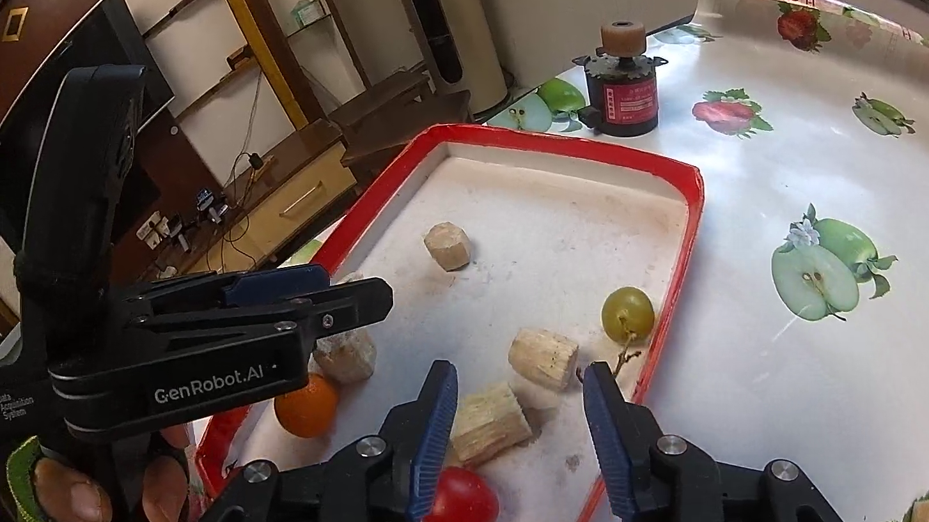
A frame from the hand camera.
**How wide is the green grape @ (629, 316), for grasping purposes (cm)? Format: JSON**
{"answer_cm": 2.4}

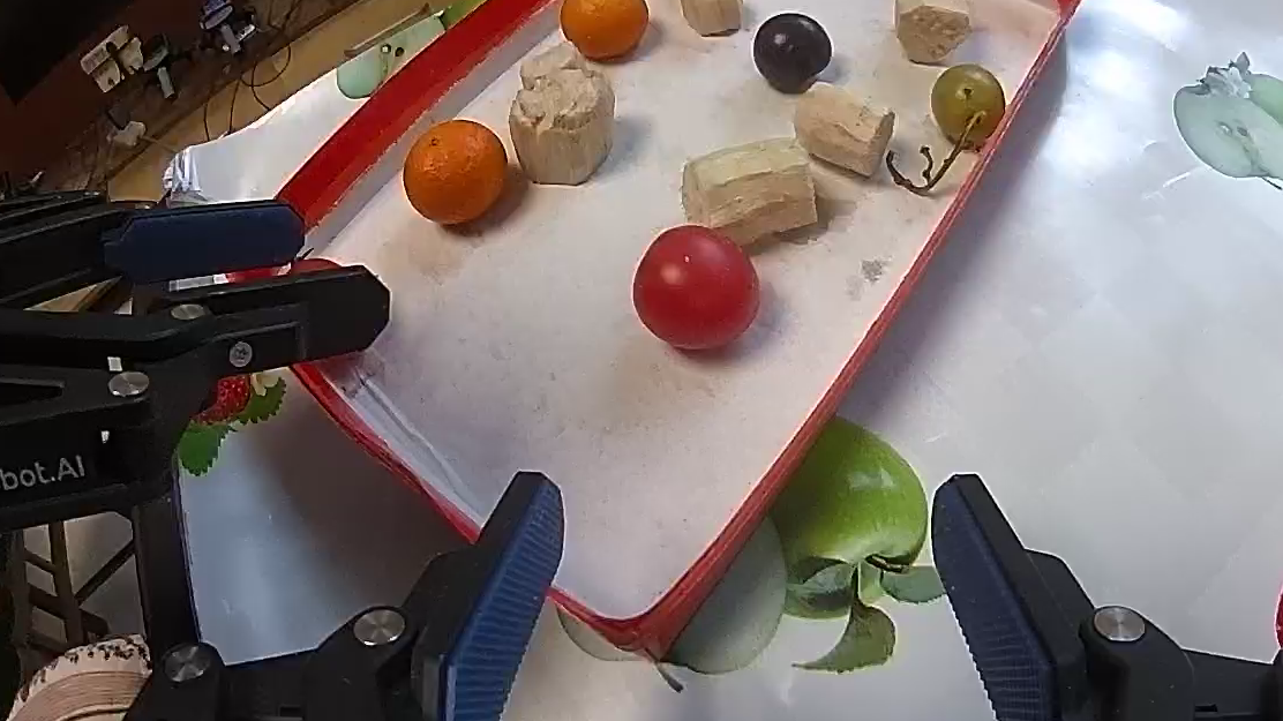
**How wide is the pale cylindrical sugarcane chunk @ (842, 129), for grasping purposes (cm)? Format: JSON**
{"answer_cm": 3.1}

